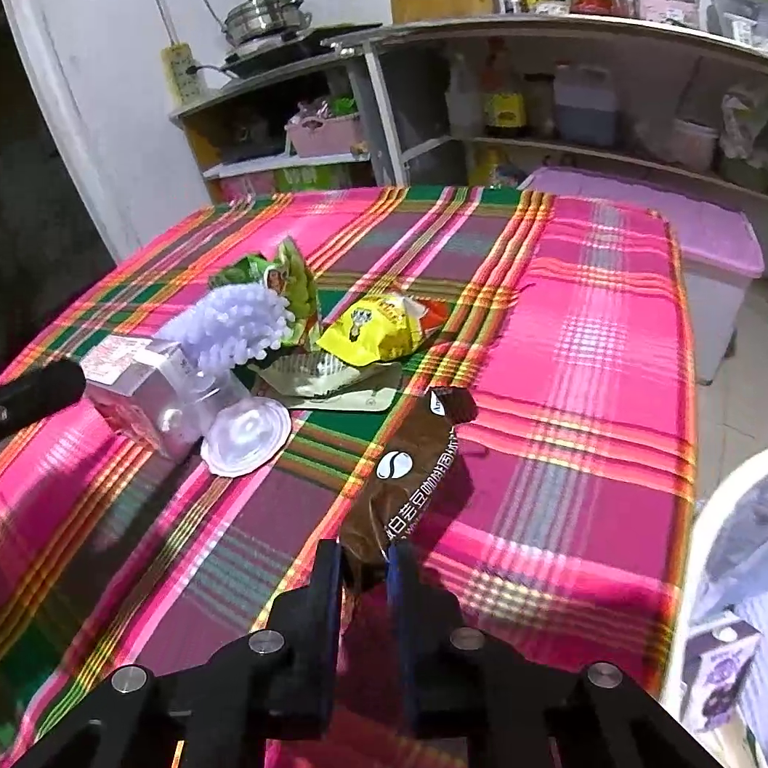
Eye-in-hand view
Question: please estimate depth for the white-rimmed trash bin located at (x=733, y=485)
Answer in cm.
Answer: 15.4 cm

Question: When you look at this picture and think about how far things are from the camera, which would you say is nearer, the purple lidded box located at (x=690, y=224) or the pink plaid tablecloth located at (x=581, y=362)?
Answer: The pink plaid tablecloth

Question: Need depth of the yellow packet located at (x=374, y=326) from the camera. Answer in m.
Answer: 0.208 m

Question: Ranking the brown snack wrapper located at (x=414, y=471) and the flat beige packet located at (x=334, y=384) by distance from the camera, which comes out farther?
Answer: The flat beige packet

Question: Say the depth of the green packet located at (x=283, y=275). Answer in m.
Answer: 0.202 m

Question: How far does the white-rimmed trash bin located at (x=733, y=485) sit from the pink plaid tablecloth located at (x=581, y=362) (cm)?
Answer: 9.8 cm

